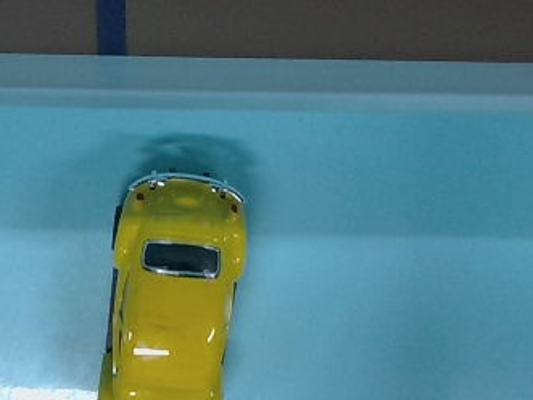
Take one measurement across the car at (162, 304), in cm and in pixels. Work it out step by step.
True span ≈ 4.4 cm
Edges: (110, 300), (230, 311)
Span in the image = √((230 − 110)² + (311 − 300)²) = 121 px
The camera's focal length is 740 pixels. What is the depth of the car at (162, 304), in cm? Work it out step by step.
Depth = focal length × true span / span in the image = 740 × 4.4 / 121 = 26.9 cm
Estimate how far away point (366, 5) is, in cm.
24.9
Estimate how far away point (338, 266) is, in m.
0.282
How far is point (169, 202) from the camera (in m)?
0.254
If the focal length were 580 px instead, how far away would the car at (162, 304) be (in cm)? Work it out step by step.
Depth = focal length × true span / span in the image = 580 × 4.4 / 121 = 21.1 cm
